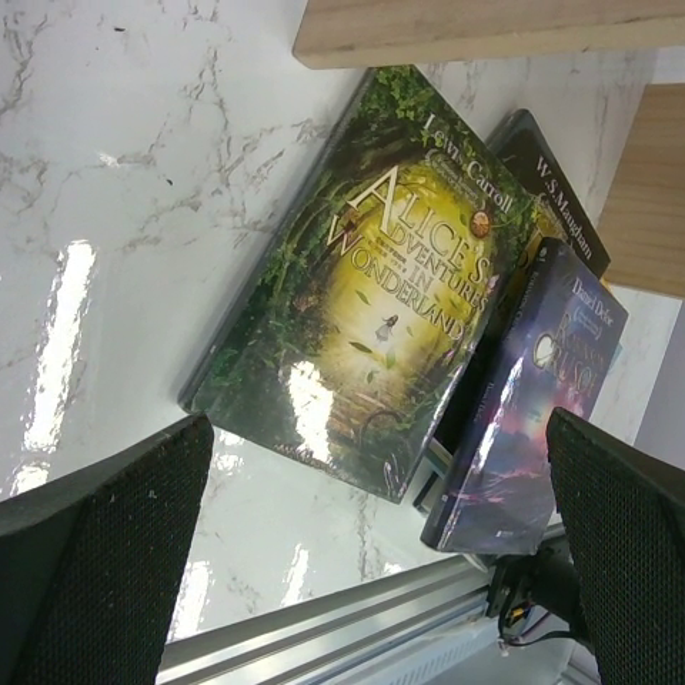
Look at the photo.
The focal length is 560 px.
### With left and right reversed by mistake, which of the dark blue book at pixel x=560, y=343 or the green-gold book at pixel x=334, y=363 would be picked as 'the one on the left'?
A) the dark blue book
B) the green-gold book
A

### To close the gap between the dark blue book at pixel x=560, y=343 and the green-gold book at pixel x=334, y=363 by moving only the dark blue book at pixel x=560, y=343, which way should the arm slide it in the image, right or left?
A) right
B) left
B

